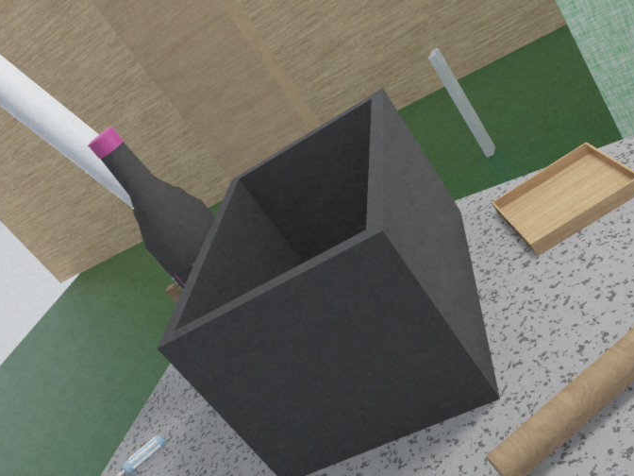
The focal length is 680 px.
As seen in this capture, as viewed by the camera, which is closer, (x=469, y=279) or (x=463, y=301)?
(x=463, y=301)

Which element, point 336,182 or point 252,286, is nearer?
point 252,286

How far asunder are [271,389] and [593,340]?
0.24 meters

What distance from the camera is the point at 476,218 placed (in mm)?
742

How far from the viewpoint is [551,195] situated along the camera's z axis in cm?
68.5

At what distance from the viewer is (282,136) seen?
6.012 feet

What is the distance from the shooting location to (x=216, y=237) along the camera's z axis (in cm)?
65.4

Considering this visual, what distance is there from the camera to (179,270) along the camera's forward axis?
0.69 meters

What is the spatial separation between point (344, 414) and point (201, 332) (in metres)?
0.13

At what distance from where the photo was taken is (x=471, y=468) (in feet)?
1.57

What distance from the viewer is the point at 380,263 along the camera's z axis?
46.4 cm

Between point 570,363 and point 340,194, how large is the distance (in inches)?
13.15

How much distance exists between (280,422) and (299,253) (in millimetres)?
288

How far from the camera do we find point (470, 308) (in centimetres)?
57.5

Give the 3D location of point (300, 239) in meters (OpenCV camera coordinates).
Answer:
(-0.019, 0.002, 0.794)

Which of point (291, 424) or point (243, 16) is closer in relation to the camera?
point (291, 424)

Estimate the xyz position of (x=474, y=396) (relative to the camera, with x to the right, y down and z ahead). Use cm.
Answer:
(11.8, 11.9, 51.7)
